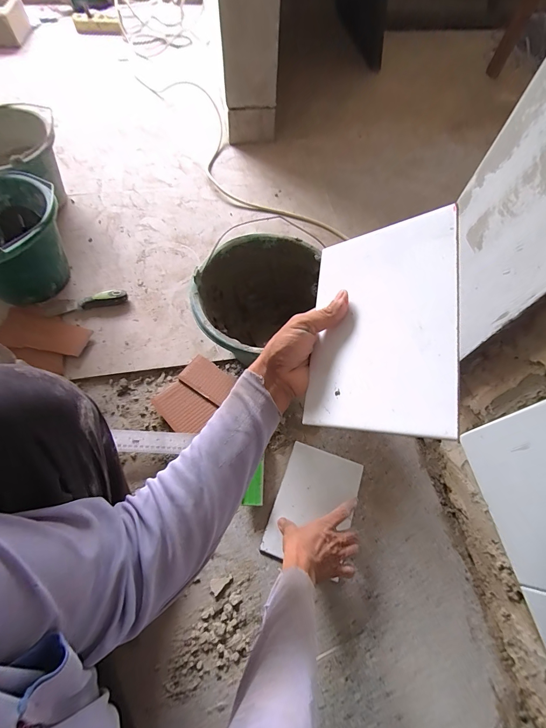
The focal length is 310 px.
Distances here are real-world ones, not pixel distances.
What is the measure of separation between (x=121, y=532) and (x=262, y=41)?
4.016 ft

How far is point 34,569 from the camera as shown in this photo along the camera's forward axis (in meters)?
0.198

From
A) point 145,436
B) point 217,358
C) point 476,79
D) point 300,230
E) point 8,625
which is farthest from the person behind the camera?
point 476,79

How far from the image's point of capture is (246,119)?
1005 mm

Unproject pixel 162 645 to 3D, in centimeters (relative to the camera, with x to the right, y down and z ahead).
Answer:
(-17.0, 43.4, 48.5)

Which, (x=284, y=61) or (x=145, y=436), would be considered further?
(x=284, y=61)

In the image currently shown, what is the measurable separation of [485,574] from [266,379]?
0.508 metres

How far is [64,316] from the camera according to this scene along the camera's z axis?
2.311 ft

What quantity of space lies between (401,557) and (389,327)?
0.465 metres

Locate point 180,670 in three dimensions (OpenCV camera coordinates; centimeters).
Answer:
(-14.0, 46.1, 47.3)

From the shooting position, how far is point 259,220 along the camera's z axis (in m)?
0.901

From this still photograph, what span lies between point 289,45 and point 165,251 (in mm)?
751

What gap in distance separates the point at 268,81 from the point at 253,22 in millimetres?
125

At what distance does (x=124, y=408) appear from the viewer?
64.3 centimetres

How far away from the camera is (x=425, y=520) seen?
0.572 metres

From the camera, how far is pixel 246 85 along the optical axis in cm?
93.3

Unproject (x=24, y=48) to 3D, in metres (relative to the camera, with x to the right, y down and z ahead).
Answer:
(-0.947, -1.202, 1.198)

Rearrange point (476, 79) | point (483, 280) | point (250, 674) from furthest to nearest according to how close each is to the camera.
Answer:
point (476, 79) → point (483, 280) → point (250, 674)

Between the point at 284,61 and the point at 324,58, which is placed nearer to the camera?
the point at 284,61

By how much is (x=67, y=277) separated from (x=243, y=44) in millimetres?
818

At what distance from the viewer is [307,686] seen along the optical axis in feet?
0.947

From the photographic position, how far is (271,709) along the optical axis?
0.263 meters

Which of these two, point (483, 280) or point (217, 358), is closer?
point (483, 280)
